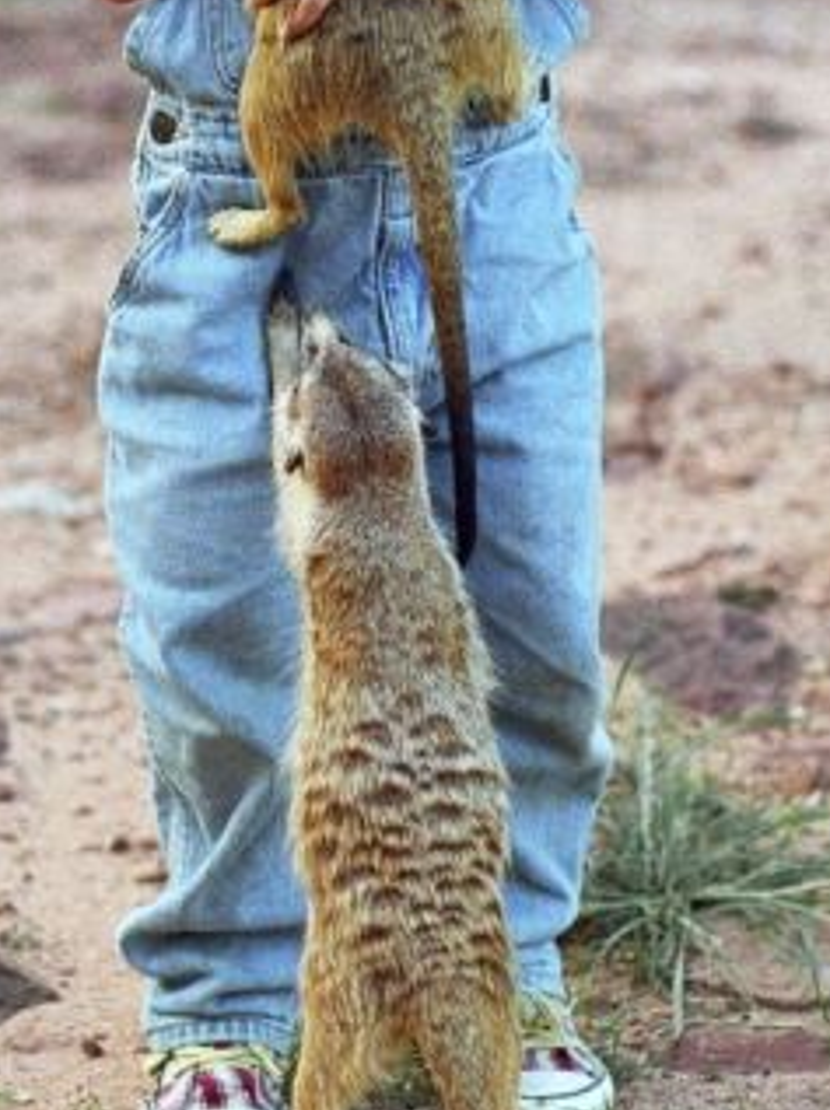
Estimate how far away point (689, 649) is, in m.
4.121
